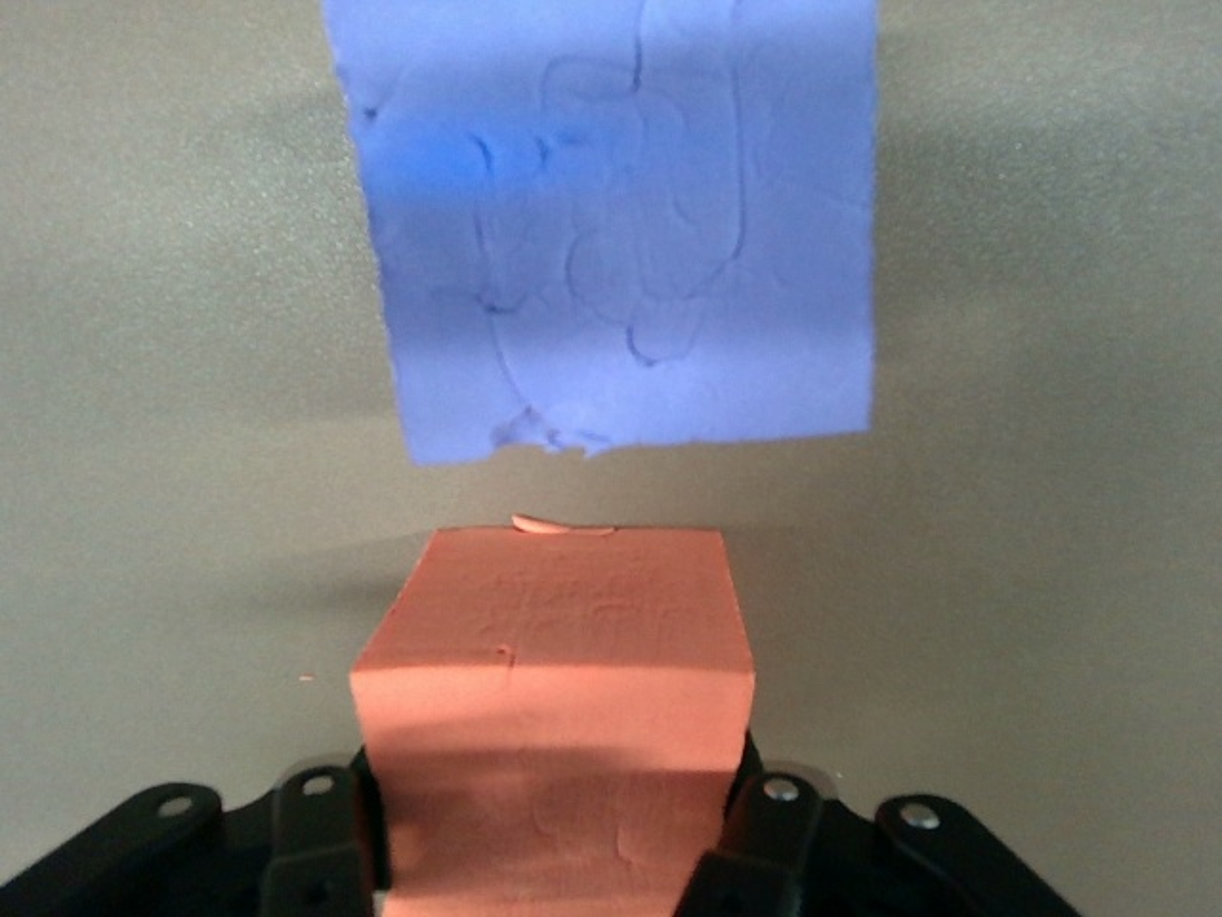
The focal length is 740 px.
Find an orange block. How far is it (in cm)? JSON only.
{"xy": [554, 686], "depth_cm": 11.3}
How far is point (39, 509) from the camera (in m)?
0.163
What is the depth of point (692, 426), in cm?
9.7
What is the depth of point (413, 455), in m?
0.095
